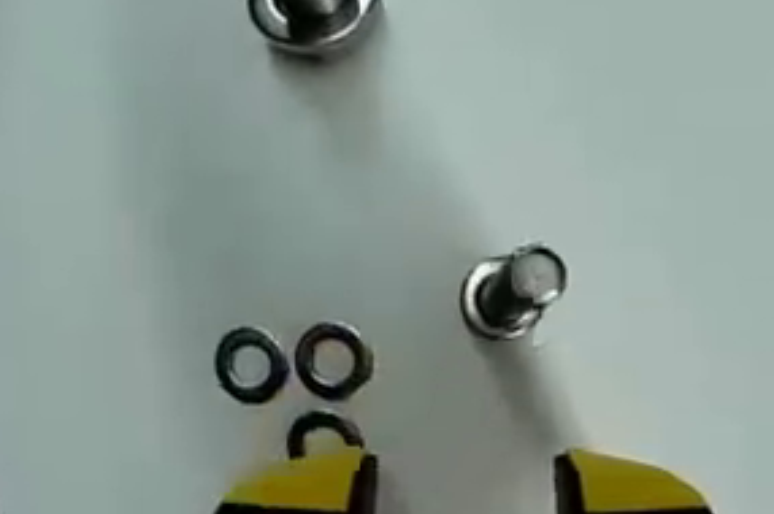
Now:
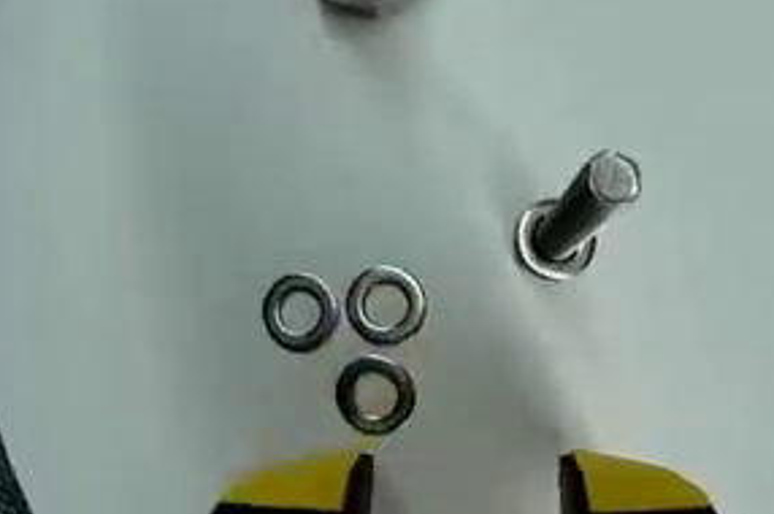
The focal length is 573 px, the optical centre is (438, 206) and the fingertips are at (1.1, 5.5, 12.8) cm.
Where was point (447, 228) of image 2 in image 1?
[397, 281]
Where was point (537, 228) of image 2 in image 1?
[482, 291]
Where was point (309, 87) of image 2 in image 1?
[258, 135]
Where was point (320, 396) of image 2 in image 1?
[274, 443]
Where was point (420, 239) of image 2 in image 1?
[373, 288]
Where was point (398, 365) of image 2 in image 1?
[347, 419]
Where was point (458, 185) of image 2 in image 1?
[409, 236]
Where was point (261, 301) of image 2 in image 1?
[214, 353]
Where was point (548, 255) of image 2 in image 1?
[492, 320]
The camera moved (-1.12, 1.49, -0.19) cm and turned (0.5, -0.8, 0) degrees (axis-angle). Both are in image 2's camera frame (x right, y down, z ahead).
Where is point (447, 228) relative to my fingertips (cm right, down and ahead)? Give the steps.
Match in image 1: (397, 281)
Lens distortion: small
With the camera's turn undone = (397, 281) rotated by (-0.5, 0.8, 0) degrees = (405, 286)
Parallax in y = 286 - 228 = 58 px
Pixels from centre = 286 - 206 = 80 px
Depth = (focal length · move down - pixels from centre · move ahead) / parallax = (573 · 1.49 - 80 · (-0.19)) / 58 = (853.77 - (-15.2)) / 58 = 868.97 / 58 = 15.0 cm
Right of the camera = (x - centre x) · depth / focal length = (447 - 438) · 15.0 / 573 = 0.2 cm
Down from the camera = (y - centre y) · depth / focal length = (228 - 206) · 15.0 / 573 = 0.6 cm
Offset = (right, down, depth) - fingertips = (0.2, 0.6, 15.0) - (1.1, 5.5, 12.8) = (-0.9, -4.9, 2.2) cm
Is that point where the fingertips would close? no
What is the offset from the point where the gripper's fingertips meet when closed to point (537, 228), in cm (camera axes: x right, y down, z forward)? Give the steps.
Match in image 1: (482, 291)
Lens distortion: small
With the camera's turn undone = (482, 291) rotated by (-0.5, 0.8, 0) degrees = (490, 296)
Parallax in y = 296 - 228 = 68 px
Pixels from centre = 296 - 206 = 90 px
Depth = (focal length · move down - pixels from centre · move ahead) / parallax = (573 · 1.49 - 90 · (-0.19)) / 68 = (853.77 - (-17.1)) / 68 = 870.87 / 68 = 12.8 cm
Right of the camera = (x - centre x) · depth / focal length = (537 - 438) · 12.8 / 573 = 2.2 cm
Down from the camera = (y - centre y) · depth / focal length = (228 - 206) · 12.8 / 573 = 0.5 cm
Offset = (right, down, depth) - fingertips = (2.2, 0.5, 12.8) - (1.1, 5.5, 12.8) = (1.1, -5.0, 0.0) cm
Is that point where the fingertips would close? no
